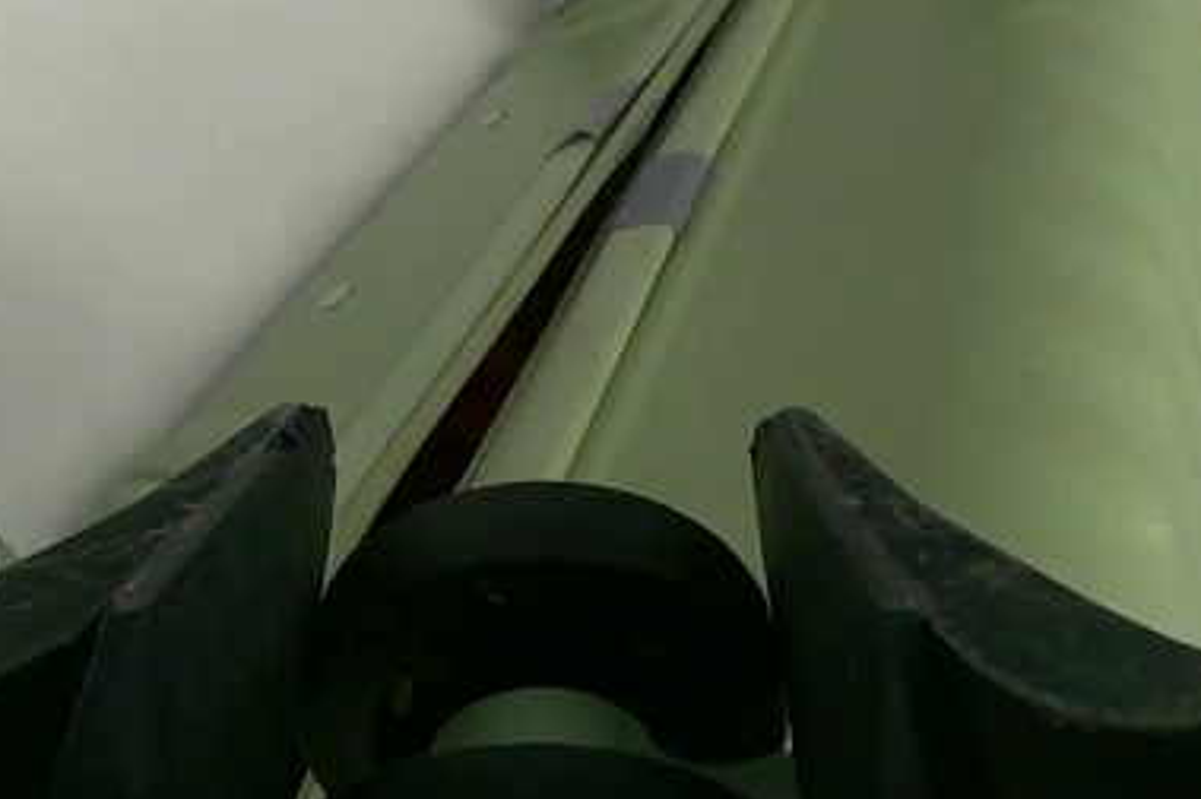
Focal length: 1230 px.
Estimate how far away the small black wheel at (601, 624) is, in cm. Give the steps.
Actual size ≈ 4.7 cm
Opposite edges: (311, 647), (766, 612)
Apparent size = √((766 - 311)² + (647 - 612)²) = 456 px
Depth = focal length × actual size / apparent size = 1230 × 4.7 / 456 = 12.7 cm
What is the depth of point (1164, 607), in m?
0.20
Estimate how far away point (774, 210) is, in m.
0.28
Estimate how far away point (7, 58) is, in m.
0.30
